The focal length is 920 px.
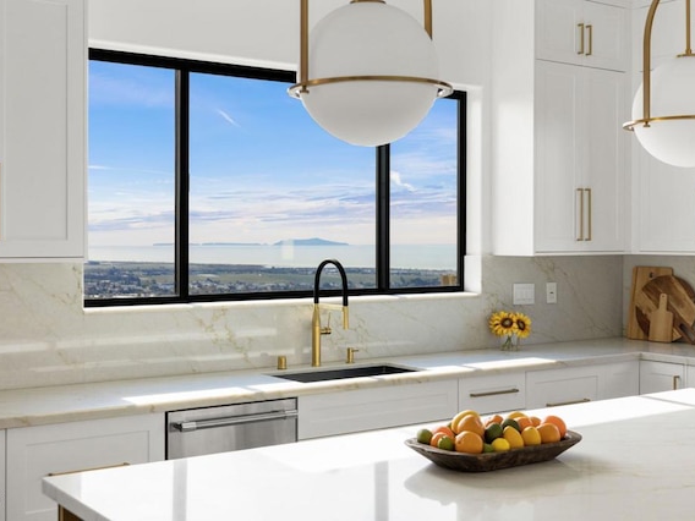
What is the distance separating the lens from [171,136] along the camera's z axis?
3882 mm

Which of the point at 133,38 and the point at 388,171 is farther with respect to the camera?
the point at 388,171

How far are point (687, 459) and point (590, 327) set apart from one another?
2.94m

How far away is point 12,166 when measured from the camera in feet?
10.1

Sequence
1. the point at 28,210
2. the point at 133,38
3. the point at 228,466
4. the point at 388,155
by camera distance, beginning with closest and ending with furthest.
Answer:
the point at 228,466
the point at 28,210
the point at 133,38
the point at 388,155

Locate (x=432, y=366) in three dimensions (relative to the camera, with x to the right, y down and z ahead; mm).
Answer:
(369, 459, 3980)

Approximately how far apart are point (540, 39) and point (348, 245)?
1.36 m

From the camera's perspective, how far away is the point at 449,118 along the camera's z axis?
4.76m

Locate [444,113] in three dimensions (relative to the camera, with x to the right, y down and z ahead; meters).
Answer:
(0.50, -0.76, 4.74)

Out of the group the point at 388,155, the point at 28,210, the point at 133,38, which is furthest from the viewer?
the point at 388,155

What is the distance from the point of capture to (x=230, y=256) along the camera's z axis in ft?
13.3

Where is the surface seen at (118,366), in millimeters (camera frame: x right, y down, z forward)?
(-900, 415, 3589)

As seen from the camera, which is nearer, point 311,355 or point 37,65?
point 37,65

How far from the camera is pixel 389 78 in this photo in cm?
165

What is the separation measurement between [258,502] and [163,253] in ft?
7.11

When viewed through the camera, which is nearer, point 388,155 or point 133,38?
point 133,38

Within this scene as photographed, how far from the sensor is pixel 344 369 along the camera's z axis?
13.2ft

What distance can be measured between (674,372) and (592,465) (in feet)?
7.81

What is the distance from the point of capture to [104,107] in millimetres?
3739

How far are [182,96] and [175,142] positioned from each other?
198 mm

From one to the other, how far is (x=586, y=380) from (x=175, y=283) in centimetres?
193

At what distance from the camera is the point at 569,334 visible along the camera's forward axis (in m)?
5.01

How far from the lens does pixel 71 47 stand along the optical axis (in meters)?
3.16
